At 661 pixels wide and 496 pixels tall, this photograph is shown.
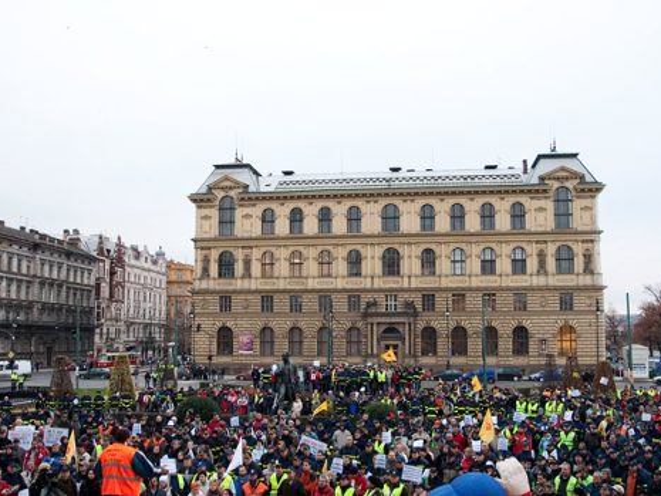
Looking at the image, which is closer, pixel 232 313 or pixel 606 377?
pixel 606 377

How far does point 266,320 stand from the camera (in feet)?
235

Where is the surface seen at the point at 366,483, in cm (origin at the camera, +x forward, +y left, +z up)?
(1532, -67, -442)

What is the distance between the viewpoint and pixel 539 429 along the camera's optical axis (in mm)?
23067

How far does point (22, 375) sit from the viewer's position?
194ft

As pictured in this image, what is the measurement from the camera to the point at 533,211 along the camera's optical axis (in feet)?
226

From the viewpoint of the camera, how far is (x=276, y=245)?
72.3 metres

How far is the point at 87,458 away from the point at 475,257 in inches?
2178

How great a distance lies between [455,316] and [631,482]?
53.1m

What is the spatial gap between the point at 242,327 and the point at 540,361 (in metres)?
25.4

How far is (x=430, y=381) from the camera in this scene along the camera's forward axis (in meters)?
58.0

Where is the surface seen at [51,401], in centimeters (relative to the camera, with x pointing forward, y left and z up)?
(3449, 1178, -649)

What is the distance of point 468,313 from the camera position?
6851cm

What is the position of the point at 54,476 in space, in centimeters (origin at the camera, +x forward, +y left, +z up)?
(1431, 484, -402)

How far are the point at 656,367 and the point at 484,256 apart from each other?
55.4ft

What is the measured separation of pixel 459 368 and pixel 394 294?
851cm

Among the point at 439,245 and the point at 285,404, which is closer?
the point at 285,404

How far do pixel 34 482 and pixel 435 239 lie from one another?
58.2 metres

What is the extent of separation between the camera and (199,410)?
99.8 feet

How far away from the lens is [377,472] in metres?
16.8
